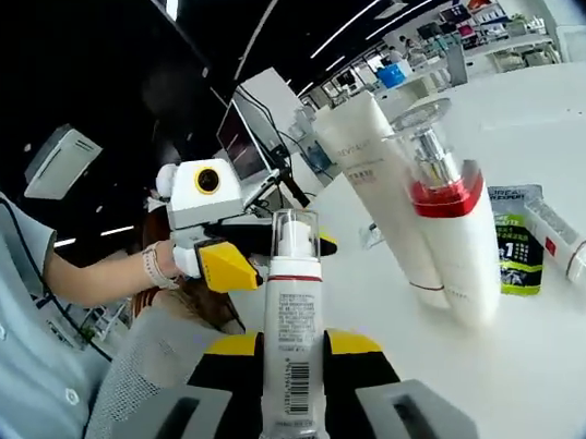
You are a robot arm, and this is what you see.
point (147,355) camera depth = 18.3 centimetres.
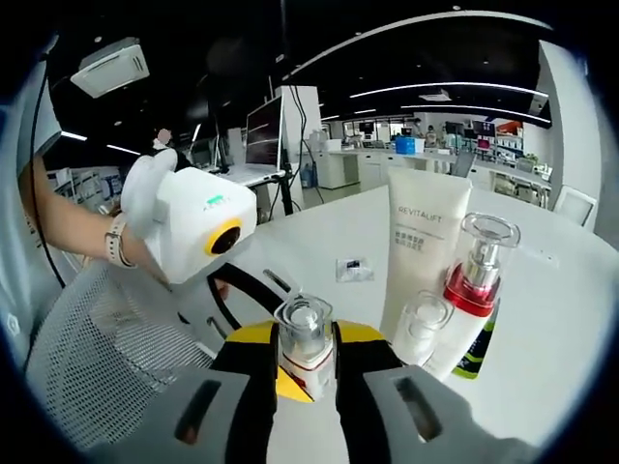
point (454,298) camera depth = 9.3 centimetres.
